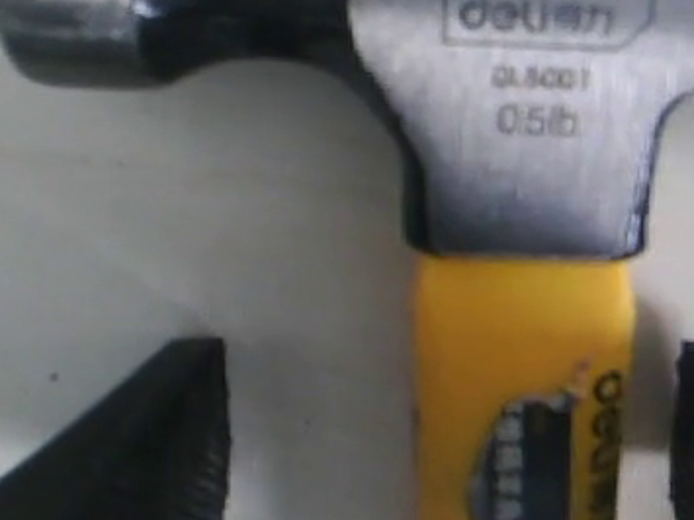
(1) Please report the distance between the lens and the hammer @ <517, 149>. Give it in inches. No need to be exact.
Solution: 4 inches.
